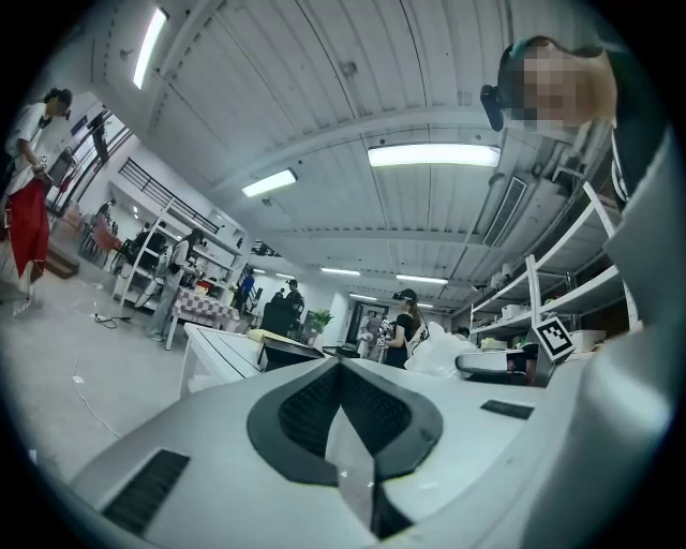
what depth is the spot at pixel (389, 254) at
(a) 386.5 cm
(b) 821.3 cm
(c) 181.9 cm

(a) 386.5 cm

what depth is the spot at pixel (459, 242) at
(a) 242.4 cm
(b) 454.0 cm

(a) 242.4 cm

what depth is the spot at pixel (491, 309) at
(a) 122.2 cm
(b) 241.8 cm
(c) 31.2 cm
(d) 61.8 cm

(b) 241.8 cm

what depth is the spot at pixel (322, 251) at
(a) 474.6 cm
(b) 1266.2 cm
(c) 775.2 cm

(a) 474.6 cm

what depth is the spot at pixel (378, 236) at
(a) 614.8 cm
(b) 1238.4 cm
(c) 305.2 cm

(c) 305.2 cm

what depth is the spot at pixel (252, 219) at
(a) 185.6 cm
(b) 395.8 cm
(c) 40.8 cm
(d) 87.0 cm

(b) 395.8 cm

